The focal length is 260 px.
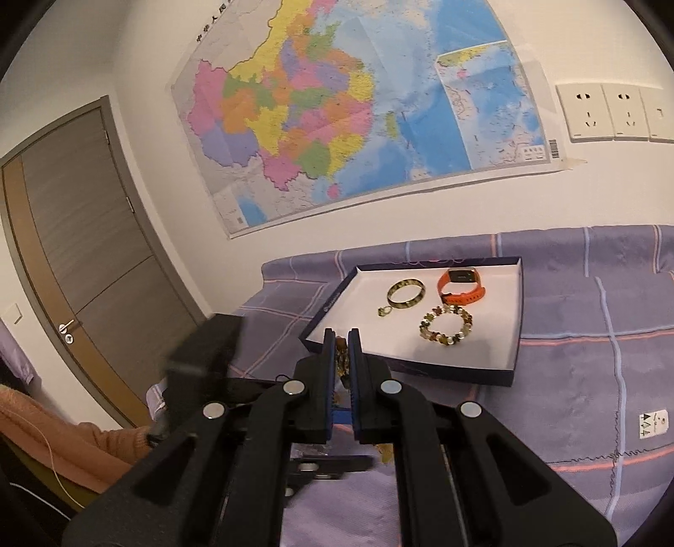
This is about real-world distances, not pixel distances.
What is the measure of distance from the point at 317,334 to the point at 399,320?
130 millimetres

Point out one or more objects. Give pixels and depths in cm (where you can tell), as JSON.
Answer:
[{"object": "purple checked cloth", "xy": [590, 320]}, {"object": "map", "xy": [337, 118], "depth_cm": 41.6}, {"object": "door", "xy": [84, 253]}]

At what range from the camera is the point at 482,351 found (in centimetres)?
25.1

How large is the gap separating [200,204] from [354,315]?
792 millimetres

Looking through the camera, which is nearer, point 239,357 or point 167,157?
point 239,357

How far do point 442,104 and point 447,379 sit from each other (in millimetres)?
378

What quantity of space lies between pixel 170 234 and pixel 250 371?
127.2cm

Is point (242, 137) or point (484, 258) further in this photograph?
point (242, 137)

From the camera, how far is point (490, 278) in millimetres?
334

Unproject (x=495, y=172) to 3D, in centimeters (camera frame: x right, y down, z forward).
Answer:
(24.2, -15.4, 32.7)

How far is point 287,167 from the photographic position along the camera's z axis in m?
0.55

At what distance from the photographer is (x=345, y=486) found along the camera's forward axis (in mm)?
181

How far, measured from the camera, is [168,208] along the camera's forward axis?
3.613ft

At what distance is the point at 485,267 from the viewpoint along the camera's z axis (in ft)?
1.11

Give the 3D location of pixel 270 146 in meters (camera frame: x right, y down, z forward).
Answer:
(-0.161, -0.292, 0.538)

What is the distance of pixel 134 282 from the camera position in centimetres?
116.5

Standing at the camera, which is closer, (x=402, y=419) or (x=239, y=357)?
(x=402, y=419)

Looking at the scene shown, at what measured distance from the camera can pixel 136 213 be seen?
115.3cm
